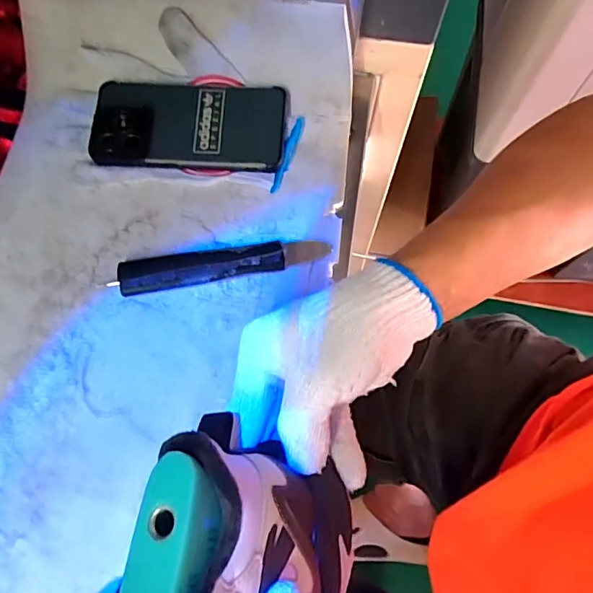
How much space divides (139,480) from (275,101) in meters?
0.326

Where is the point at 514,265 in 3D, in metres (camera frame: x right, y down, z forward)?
(0.145, -0.021, 0.336)

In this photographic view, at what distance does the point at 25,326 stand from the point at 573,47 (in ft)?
1.981

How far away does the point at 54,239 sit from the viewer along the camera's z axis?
0.412m

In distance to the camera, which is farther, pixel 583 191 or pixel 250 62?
pixel 250 62

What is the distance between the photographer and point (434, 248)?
1.029 feet

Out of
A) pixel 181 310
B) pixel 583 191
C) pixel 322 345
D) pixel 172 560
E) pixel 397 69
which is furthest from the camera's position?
pixel 397 69

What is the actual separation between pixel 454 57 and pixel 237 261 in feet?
2.785

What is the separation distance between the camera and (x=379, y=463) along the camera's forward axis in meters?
0.624

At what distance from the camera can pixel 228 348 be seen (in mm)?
391

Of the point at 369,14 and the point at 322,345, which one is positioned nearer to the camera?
the point at 322,345

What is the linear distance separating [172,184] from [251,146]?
0.247ft

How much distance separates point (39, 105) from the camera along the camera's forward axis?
1.481 feet

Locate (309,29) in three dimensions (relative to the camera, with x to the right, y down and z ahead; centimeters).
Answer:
(1.1, -21.4, 40.6)

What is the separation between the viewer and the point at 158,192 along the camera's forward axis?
434 mm

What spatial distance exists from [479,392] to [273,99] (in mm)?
347

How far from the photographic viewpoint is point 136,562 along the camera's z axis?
0.230 meters

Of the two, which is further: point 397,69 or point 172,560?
point 397,69

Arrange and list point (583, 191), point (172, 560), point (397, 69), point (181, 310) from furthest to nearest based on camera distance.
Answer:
point (397, 69), point (181, 310), point (583, 191), point (172, 560)

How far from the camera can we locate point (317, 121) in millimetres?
454

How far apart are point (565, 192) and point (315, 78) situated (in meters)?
0.227

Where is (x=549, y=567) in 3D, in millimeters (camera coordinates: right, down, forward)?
(169, 181, 338)

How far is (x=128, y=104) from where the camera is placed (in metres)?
0.440
